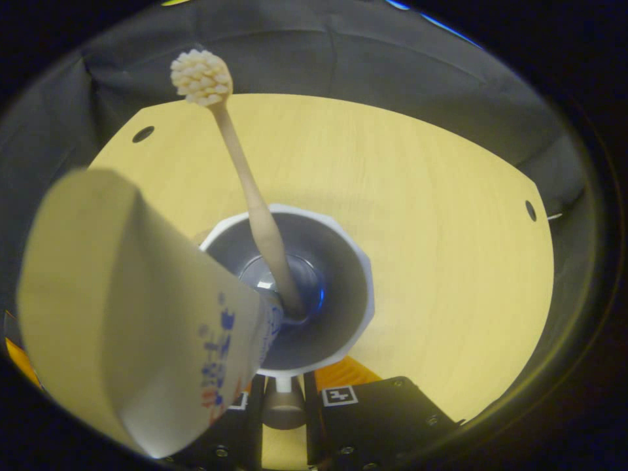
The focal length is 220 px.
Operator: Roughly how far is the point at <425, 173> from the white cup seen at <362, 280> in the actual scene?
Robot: 0.273 meters
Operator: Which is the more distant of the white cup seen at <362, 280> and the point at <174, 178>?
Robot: the point at <174, 178>
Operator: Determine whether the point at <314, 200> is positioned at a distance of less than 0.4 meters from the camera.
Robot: yes
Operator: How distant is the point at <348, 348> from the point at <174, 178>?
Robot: 0.307 meters
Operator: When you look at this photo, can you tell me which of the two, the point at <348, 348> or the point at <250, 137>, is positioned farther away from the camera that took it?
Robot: the point at <250, 137>
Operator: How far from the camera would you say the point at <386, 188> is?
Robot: 0.256 meters
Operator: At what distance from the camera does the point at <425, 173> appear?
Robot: 0.274 meters
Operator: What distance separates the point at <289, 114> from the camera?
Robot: 0.304 meters
